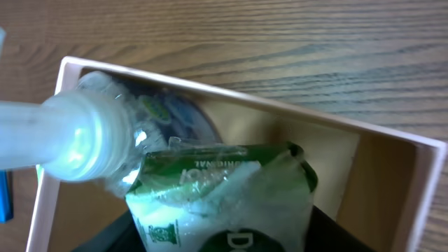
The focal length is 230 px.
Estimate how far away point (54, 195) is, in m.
0.145
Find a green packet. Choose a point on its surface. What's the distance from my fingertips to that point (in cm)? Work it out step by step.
Where the fingertips would meet: pixel (221, 208), depth ≈ 9.5 cm
Green packet: pixel (220, 197), depth ≈ 6.4 cm
Forward = object depth - fingertip depth = 6.4 - 9.5 = -3.1 cm
Right of the fingertips ≈ 0.0 cm
Down from the fingertips ≈ -1.4 cm
Distance = √(forward² + right² + down²) = √((-3.1)² + 0.0² + (-1.4)²) = 3.4 cm
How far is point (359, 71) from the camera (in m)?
0.175
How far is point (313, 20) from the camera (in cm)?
18.5
